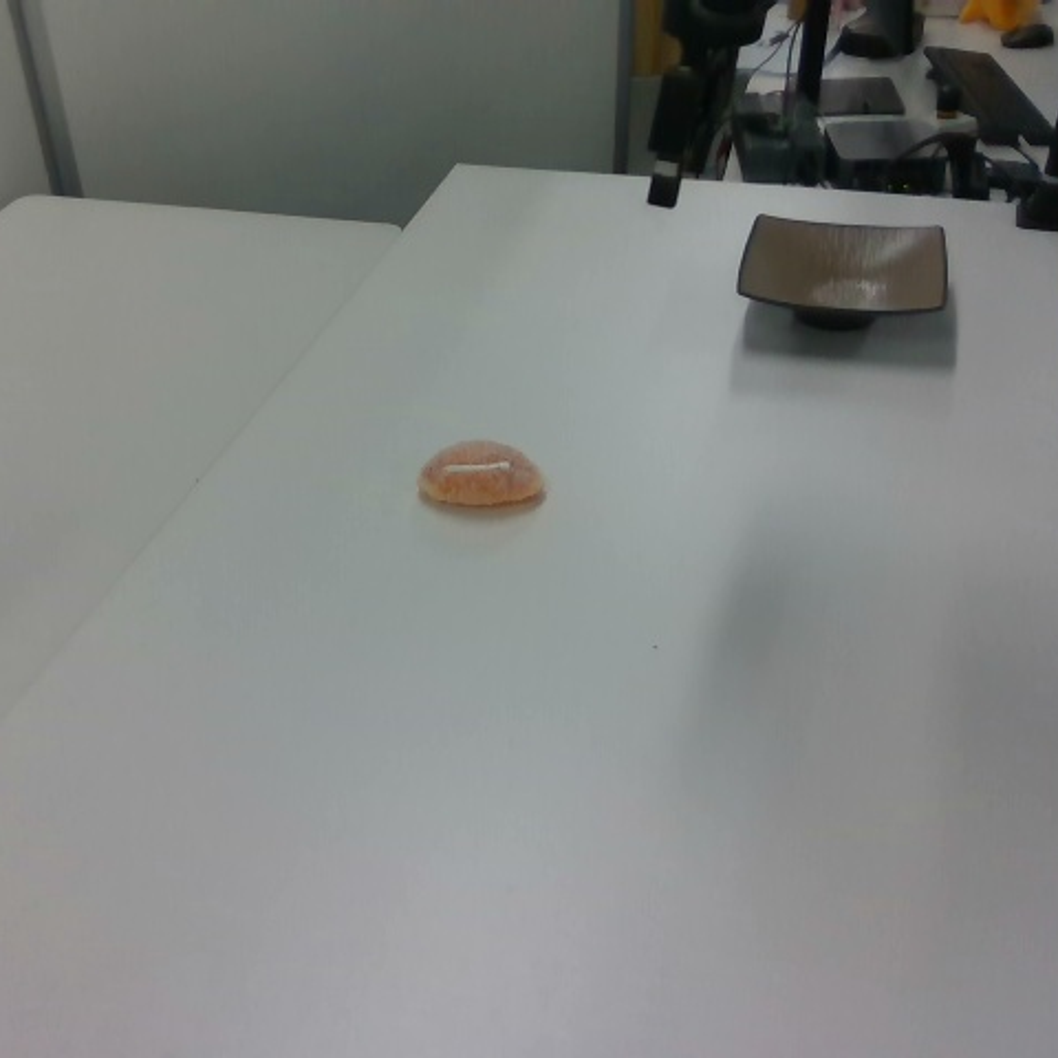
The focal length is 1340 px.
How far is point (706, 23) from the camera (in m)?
0.946
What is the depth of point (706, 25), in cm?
94.6
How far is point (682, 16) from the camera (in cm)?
95.3
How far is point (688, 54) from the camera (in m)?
0.960
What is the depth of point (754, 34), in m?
0.957
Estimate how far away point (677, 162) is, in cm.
98.6
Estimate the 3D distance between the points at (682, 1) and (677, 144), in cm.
9.9
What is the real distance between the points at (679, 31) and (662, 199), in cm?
11.7
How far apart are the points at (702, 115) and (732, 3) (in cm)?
7.8
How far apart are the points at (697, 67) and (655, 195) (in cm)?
9.3
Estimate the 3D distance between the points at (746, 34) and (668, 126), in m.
0.081
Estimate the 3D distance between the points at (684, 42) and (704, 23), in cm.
1.9
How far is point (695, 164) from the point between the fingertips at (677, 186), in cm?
4.3
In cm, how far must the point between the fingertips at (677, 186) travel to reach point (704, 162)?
4.5
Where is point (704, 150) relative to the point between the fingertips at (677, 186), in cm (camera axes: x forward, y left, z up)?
2.1, -2.6, 3.3
